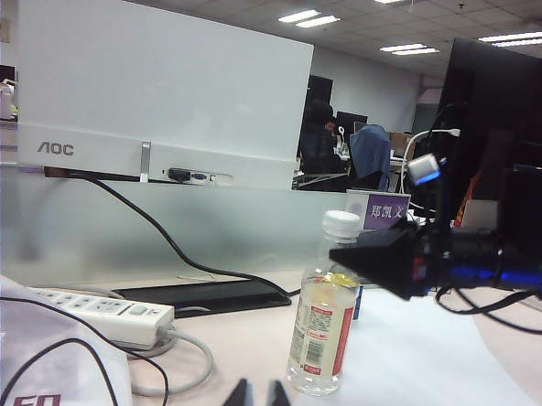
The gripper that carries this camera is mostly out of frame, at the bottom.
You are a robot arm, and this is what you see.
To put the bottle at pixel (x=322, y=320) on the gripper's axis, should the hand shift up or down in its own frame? down
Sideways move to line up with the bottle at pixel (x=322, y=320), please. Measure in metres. right by 0.030 m
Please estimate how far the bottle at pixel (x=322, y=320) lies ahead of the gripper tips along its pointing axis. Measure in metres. around 0.264 m
